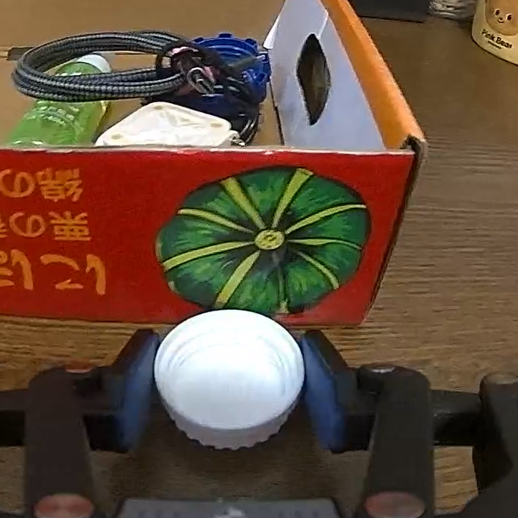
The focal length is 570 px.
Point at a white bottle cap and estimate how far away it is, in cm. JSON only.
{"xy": [228, 386], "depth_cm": 12.5}
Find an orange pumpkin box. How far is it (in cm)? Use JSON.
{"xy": [23, 221], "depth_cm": 14.9}
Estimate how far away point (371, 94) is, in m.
0.175
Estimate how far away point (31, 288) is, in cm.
16.7
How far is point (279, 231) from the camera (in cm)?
15.2
